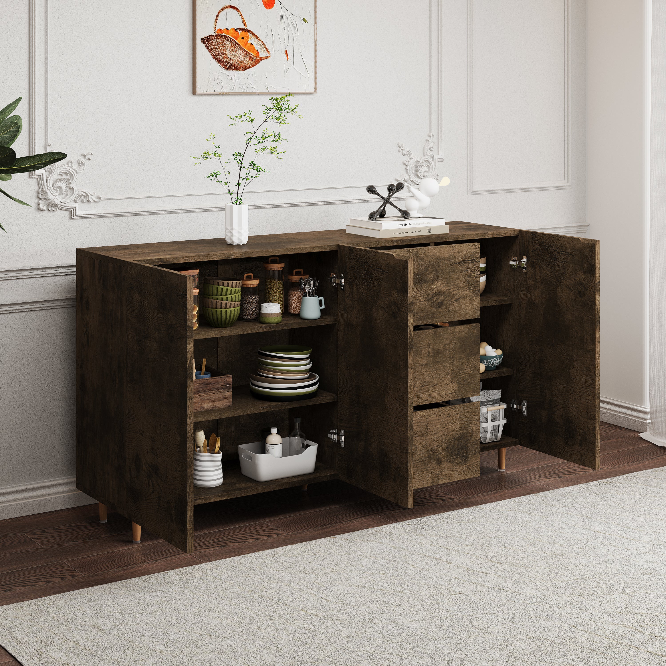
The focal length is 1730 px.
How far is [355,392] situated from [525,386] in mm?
982

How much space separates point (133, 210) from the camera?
19.7 feet

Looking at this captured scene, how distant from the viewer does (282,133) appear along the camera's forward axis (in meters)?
6.42

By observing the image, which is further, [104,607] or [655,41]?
[655,41]

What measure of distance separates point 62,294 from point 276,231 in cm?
101

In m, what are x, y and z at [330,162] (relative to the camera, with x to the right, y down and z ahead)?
(-0.01, -0.66, 6.65)

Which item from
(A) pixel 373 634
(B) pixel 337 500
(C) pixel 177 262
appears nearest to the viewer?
(A) pixel 373 634

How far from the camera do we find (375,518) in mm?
5904

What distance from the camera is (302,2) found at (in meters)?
6.32

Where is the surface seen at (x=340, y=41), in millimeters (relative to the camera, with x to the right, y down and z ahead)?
(30, -1107, 6549)

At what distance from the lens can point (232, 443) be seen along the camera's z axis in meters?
6.36

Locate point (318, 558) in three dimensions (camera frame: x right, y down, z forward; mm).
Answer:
(-45, 689, 5270)

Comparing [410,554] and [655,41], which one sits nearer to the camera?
[410,554]

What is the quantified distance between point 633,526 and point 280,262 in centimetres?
154

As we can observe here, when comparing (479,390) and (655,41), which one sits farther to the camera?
(655,41)

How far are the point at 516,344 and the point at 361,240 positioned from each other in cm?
94

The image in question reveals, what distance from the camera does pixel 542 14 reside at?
7454mm

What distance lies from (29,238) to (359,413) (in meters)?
1.25

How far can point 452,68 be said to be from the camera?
23.3 feet

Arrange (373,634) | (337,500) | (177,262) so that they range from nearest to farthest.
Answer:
1. (373,634)
2. (177,262)
3. (337,500)

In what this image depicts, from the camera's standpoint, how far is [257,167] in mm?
5915

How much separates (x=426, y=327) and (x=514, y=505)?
71cm

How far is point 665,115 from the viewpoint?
718cm
